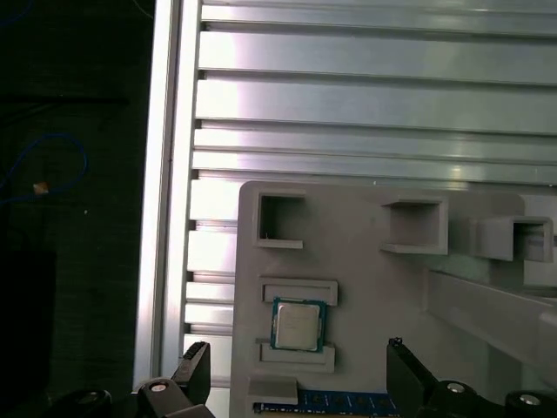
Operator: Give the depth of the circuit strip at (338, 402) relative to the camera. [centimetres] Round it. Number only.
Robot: 24
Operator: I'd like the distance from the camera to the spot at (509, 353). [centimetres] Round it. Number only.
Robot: 16
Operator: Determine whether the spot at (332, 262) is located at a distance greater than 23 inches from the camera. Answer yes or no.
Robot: No
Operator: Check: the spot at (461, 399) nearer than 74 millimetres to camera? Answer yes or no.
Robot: No
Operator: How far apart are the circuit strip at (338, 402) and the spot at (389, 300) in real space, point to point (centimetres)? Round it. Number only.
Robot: 8
